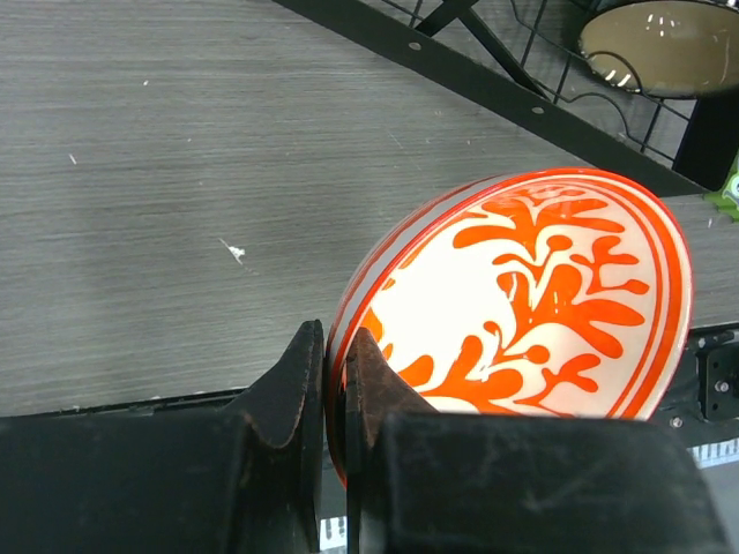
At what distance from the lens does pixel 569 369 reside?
0.180 m

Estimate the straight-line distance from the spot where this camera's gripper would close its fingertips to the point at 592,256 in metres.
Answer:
0.088

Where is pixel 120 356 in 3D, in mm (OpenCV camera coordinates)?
(-173, 55, 334)

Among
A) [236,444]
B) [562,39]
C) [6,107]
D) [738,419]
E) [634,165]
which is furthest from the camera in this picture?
[738,419]

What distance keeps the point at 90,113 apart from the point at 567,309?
1.020ft

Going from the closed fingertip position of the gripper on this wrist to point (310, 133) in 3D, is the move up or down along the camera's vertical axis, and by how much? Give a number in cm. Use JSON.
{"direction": "up", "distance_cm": 12.3}

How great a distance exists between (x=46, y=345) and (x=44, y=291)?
0.037 m

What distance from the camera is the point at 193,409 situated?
1.154ft

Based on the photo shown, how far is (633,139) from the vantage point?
432mm

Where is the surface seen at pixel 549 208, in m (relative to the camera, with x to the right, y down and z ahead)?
(0.053, -0.021, 0.153)

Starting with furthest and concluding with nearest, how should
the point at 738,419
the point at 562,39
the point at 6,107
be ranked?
the point at 738,419 > the point at 562,39 > the point at 6,107

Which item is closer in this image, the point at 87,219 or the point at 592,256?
the point at 592,256

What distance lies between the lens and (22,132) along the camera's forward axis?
305mm

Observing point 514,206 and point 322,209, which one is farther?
point 322,209

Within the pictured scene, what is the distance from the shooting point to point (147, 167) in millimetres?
329

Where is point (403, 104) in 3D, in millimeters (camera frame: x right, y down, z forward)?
(25, -130, 378)

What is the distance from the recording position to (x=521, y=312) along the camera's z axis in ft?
0.599

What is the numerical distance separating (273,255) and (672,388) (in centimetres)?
38.6

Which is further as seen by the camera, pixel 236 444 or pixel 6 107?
pixel 6 107

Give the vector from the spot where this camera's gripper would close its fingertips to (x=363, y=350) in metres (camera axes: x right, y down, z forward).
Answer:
(0.010, -0.001, -0.030)

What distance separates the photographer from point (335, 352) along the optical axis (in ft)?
0.383

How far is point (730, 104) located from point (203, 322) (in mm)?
426

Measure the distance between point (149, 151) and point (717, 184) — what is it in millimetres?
403

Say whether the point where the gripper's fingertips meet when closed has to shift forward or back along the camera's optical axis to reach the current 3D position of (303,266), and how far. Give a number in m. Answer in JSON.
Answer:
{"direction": "forward", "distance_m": 0.217}

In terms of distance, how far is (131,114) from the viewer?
0.323 m

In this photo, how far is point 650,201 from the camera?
135mm

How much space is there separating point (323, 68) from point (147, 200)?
156 millimetres
